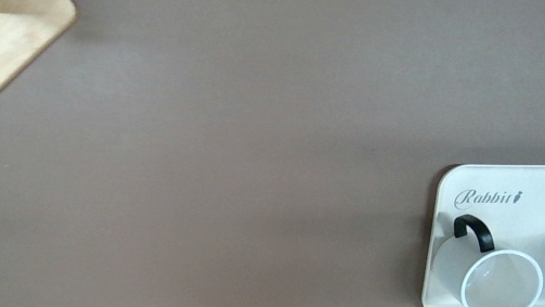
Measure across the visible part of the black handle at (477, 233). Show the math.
Actual size: about 5.6 cm
Edges: (454, 220), (493, 243)
Apparent size = sqrt((493 - 454)^2 + (243 - 220)^2) = 45 px
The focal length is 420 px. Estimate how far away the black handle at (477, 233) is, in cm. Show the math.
Distance from the camera = focal length * actual size / apparent size = 420 * 5.6 / 45 = 52.3 cm
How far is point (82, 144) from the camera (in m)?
0.55
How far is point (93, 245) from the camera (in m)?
0.58
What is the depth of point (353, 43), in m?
0.51
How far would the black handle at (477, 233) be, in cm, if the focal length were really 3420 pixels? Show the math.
Distance from the camera = focal length * actual size / apparent size = 3420 * 5.6 / 45 = 425.6 cm
